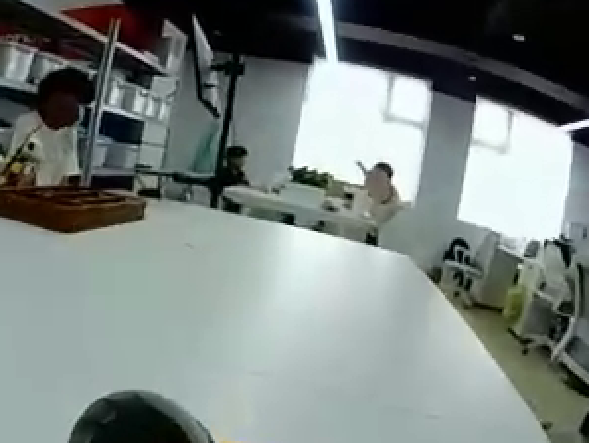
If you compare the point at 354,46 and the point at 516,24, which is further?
the point at 354,46

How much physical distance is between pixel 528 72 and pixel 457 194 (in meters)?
2.08

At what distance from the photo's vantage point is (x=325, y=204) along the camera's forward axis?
3.07 metres

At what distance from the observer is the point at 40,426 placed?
20.8 cm

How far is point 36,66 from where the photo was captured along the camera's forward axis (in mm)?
2258

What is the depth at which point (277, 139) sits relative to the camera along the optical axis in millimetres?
5806

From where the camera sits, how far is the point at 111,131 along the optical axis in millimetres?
3997

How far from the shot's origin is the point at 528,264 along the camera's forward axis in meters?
4.00

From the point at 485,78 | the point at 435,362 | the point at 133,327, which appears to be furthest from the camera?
the point at 485,78

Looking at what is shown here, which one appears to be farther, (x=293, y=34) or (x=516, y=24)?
(x=293, y=34)

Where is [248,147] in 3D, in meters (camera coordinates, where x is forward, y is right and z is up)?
(5.833, -0.631, 1.046)

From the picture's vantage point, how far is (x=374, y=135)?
18.904 feet

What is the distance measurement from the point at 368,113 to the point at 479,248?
2354 mm

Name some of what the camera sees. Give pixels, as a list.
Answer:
- brown wooden tray [66,206]

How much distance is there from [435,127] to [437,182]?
78.9 centimetres

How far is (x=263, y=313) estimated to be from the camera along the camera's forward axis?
1.798 ft

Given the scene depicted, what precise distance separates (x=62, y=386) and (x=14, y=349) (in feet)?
0.23

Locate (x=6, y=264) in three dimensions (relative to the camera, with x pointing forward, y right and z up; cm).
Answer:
(47.4, -39.0, -5.2)
